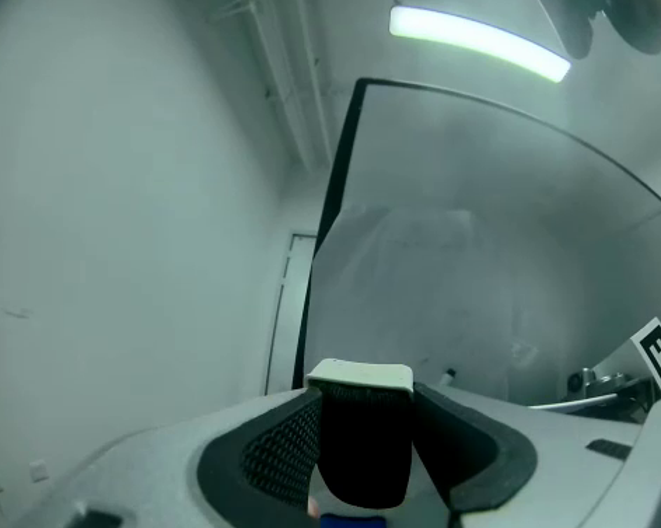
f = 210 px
range to point <296, 132>	224 centimetres.
camera depth of the eraser located at <364, 443>	8 centimetres.
more remote of point <237, 283> and point <296, 221>	Point <296, 221>.
point <287, 272> depth (from camera)	248 centimetres.
estimated depth of point <227, 199>	176 centimetres.
